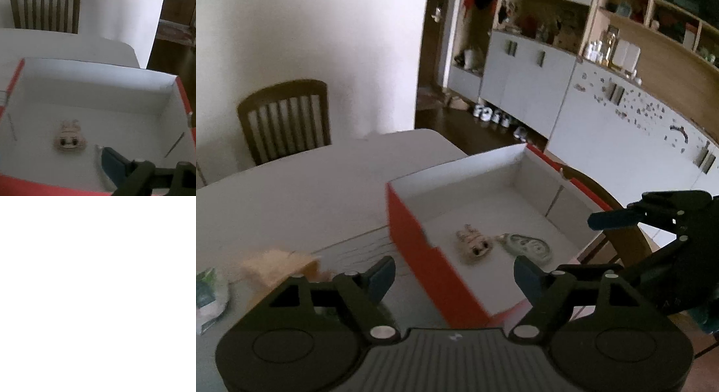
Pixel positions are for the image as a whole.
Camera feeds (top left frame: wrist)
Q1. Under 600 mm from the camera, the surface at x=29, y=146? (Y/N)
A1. Y

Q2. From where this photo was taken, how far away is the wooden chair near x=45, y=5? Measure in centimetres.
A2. 107.4 cm

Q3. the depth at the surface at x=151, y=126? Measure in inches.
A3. 14.0 in

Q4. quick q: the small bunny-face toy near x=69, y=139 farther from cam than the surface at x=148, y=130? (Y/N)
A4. N

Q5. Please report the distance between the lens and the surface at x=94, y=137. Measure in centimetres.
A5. 32.7 cm

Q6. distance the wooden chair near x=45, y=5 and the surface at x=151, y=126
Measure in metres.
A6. 1.001 m

